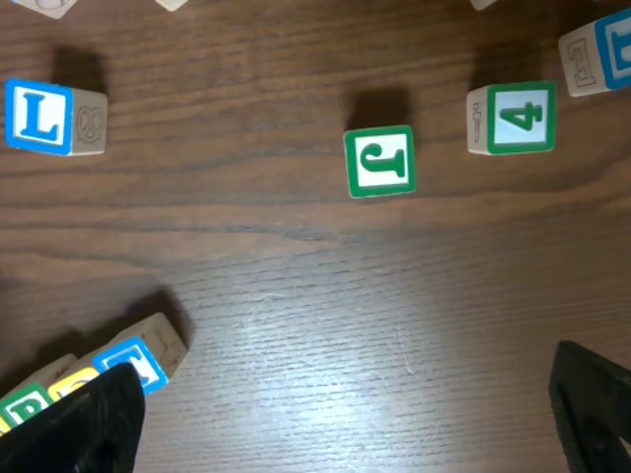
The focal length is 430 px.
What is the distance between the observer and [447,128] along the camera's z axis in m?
0.214

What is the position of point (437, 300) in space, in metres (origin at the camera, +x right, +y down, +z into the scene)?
(0.068, 0.036, 0.236)

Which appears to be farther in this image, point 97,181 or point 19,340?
point 19,340

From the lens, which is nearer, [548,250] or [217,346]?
[548,250]

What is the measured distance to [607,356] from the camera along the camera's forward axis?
0.780 ft

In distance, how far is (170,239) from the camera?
236 millimetres

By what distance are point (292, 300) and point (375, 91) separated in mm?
120

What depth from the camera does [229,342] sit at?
0.812 feet

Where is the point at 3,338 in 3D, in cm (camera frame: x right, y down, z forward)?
(-18.1, 5.9, 25.4)

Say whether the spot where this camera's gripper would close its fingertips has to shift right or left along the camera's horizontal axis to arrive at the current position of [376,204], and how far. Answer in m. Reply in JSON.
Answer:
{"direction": "right", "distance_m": 0.029}

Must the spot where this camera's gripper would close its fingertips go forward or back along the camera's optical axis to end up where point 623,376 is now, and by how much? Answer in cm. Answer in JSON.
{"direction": "back", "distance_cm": 2.3}

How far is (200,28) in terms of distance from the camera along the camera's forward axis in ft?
0.690

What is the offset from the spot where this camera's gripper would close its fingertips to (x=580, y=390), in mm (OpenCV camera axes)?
(49, -3, -12)

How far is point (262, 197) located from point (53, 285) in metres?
0.130

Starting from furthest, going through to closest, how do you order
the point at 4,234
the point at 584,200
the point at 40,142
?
the point at 4,234 → the point at 584,200 → the point at 40,142

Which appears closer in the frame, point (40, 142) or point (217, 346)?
point (40, 142)

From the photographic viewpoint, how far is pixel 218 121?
220 millimetres

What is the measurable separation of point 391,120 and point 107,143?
0.484 ft

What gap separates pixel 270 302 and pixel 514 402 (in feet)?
0.512

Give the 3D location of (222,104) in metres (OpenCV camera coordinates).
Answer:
(-0.047, -0.067, 0.218)

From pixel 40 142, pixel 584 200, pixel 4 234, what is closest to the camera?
pixel 40 142

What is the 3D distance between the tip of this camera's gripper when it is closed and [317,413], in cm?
17.6

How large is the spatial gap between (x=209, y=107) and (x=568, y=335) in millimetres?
233

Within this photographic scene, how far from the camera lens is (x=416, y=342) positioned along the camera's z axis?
0.793 ft

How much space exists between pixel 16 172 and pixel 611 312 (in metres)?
0.335

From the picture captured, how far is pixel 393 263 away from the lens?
0.761ft

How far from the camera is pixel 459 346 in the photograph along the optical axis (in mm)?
241
